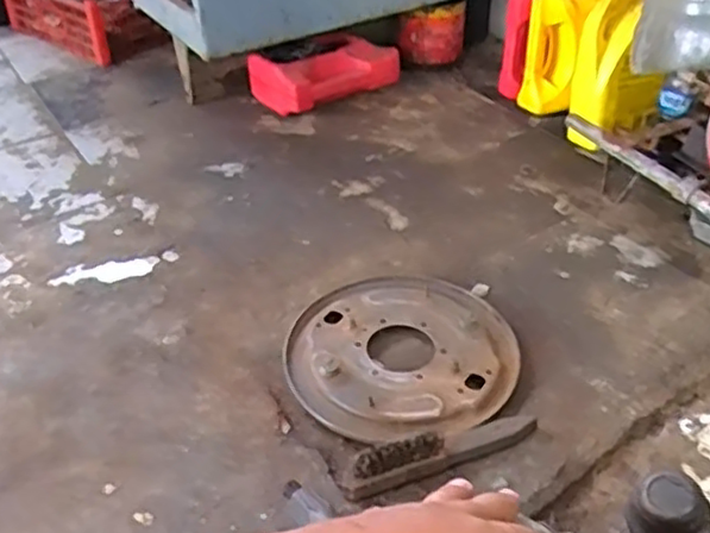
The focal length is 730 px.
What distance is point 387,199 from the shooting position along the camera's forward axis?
1219mm

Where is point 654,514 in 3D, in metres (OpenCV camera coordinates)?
(0.175, 0.145, 0.428)

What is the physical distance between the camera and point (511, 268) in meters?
1.09

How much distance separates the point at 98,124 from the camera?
54.17 inches

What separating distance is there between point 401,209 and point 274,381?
1.313ft

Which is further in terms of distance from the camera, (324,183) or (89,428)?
(324,183)

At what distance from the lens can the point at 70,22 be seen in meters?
1.54

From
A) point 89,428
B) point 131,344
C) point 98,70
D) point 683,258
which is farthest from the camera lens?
point 98,70

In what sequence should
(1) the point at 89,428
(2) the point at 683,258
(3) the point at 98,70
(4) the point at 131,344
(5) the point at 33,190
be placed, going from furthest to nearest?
1. (3) the point at 98,70
2. (5) the point at 33,190
3. (2) the point at 683,258
4. (4) the point at 131,344
5. (1) the point at 89,428

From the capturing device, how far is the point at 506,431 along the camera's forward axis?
2.764 feet

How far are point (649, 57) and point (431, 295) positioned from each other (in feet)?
1.52

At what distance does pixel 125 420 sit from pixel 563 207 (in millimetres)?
747

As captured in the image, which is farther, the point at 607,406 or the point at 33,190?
the point at 33,190

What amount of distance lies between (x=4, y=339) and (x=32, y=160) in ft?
1.41

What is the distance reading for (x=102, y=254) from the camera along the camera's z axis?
112.5cm

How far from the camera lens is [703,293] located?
3.361 feet

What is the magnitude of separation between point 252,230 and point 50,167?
15.86 inches

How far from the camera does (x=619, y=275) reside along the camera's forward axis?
3.498 feet

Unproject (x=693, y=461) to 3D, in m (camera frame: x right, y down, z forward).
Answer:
(0.397, 0.228, 0.857)

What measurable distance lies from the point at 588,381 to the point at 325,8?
78.3cm

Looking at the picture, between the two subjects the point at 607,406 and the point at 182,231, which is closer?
the point at 607,406

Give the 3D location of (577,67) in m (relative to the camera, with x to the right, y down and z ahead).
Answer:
(0.381, -0.341, 1.253)

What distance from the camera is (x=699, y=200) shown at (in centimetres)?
102.0
